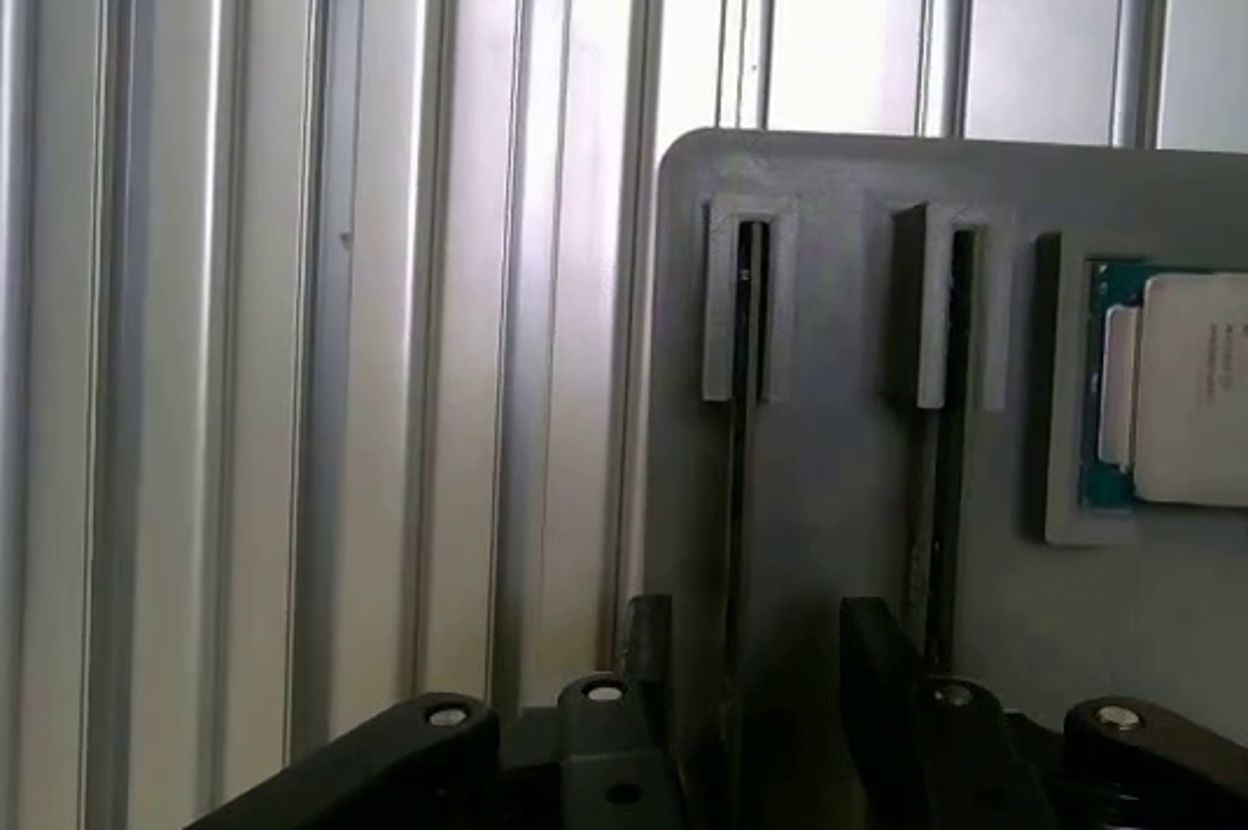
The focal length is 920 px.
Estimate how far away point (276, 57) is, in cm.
17.9
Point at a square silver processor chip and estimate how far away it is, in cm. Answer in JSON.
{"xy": [1237, 369], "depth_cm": 16.5}
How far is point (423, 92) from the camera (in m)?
0.180
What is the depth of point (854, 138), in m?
0.177
